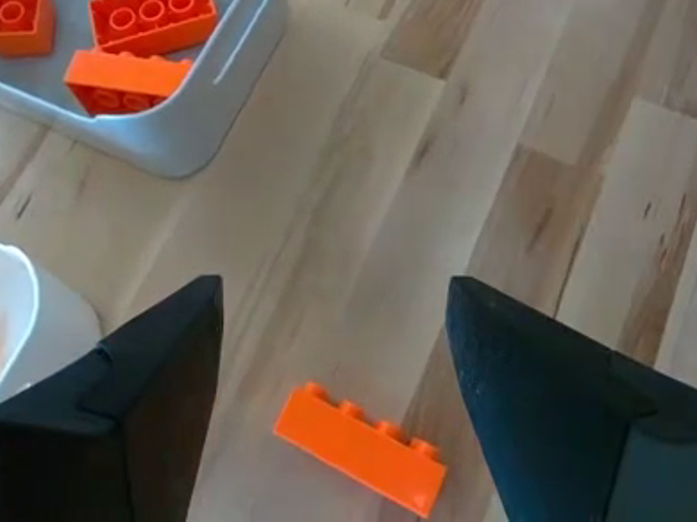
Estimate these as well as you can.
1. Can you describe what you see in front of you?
An orange toy brick lies on a wooden surface between my dark gripper fingers, with more orange bricks in a grey bin at the top left and part of a white container at the left edge.
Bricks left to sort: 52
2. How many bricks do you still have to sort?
I still have 52 bricks to sort.
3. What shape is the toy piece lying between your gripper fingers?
A long rectangular block with studs
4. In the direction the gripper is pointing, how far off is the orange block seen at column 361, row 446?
8 cm
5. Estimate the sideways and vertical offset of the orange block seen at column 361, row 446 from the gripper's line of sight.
Right: 2 cm; down: 10 cm
